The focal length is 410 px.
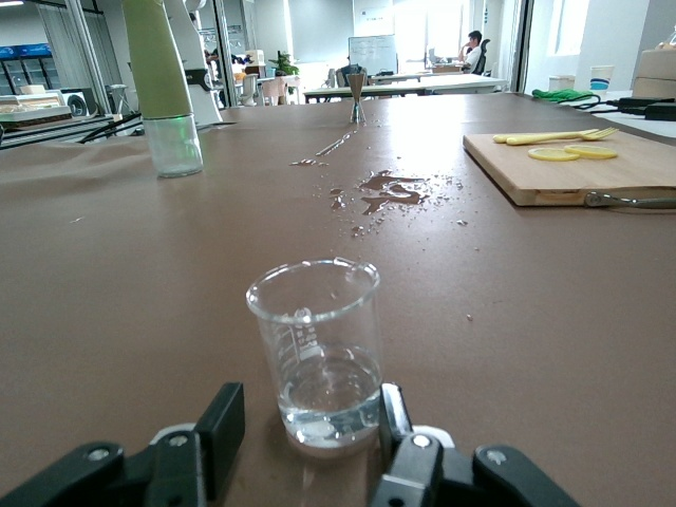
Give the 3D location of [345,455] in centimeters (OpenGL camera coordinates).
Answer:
(0.2, -7.4, -15.1)

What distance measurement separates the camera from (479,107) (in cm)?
120.0

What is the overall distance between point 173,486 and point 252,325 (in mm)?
147

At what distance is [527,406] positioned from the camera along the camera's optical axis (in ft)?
0.551

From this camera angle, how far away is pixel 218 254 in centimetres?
33.2

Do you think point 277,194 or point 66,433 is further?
point 277,194

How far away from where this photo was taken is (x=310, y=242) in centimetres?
34.2

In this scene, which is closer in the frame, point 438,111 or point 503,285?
point 503,285

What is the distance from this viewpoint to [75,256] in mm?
344

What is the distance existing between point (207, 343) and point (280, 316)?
3.57 inches

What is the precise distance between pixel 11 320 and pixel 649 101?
1.221 m

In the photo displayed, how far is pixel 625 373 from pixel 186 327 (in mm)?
223

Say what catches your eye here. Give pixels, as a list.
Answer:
- beaker [316, 351]

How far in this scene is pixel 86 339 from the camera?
229 millimetres

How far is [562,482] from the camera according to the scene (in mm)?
137

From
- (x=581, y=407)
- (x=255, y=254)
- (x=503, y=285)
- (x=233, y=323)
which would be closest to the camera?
(x=581, y=407)

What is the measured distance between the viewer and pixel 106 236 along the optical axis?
15.11 inches

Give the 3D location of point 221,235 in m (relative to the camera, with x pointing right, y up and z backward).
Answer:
(-0.108, 0.018, -0.370)
